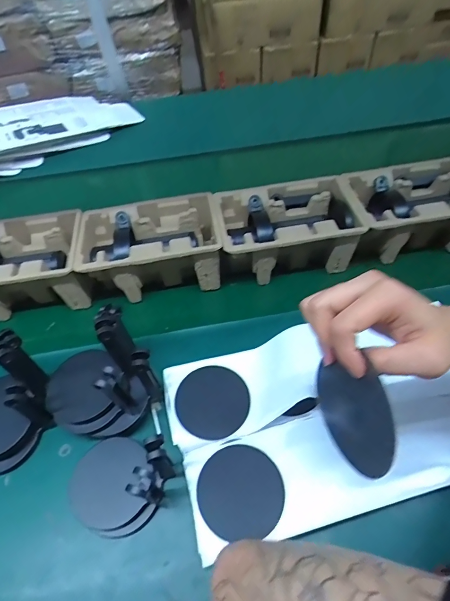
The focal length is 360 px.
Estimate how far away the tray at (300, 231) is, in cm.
62.1
